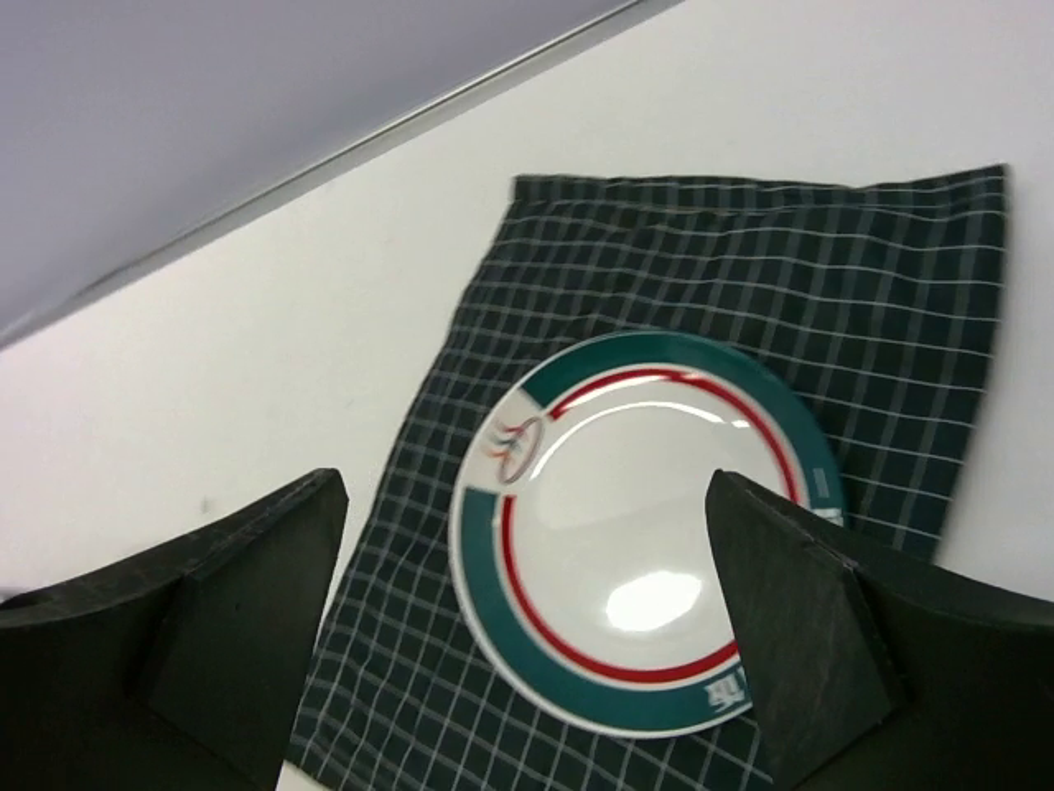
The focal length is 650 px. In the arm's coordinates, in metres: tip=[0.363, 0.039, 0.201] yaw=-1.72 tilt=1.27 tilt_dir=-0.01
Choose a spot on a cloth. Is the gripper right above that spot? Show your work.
Cloth: pixel (725, 264)
Spot straight below the gripper: (692, 574)
Gap right in the picture: about 0.033 m
Gap up in the picture: about 0.168 m
Picture right, in the arm's axes = (cos(yaw), sin(yaw)) = (cos(-1.72), sin(-1.72)) = (-0.149, -0.989)
Picture up, in the arm's axes = (-sin(yaw), cos(yaw)) = (0.989, -0.149)
Move = gap right * picture right + gap up * picture up = 0.033 * (-0.149, -0.989) + 0.168 * (0.989, -0.149) = (0.161, -0.058) m
New position = tip + move = (0.363, 0.039) + (0.161, -0.058) = (0.524, -0.019) m
Length of the move = sqrt(0.161^2 + (-0.058)^2) = 0.171 m
Lined up (within 0.02 m)? 0.171 >= 0.02, so no
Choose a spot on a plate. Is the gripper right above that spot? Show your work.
Plate: pixel (651, 528)
Spot straight below the gripper: (692, 574)
Gap right in the picture: about -0.019 m
Gap up in the picture: about 0.024 m
Picture right, in the arm's axes = (cos(yaw), sin(yaw)) = (cos(-1.72), sin(-1.72)) = (-0.149, -0.989)
Picture up, in the arm's axes = (-sin(yaw), cos(yaw)) = (0.989, -0.149)
Move = gap right * picture right + gap up * picture up = -0.019 * (-0.149, -0.989) + 0.024 * (0.989, -0.149) = (0.027, 0.015) m
New position = tip + move = (0.363, 0.039) + (0.027, 0.015) = (0.390, 0.054) m
Length of the move = sqrt(0.027^2 + 0.015^2) = 0.031 m
Lined up (within 0.02 m)? 0.031 >= 0.02, so no
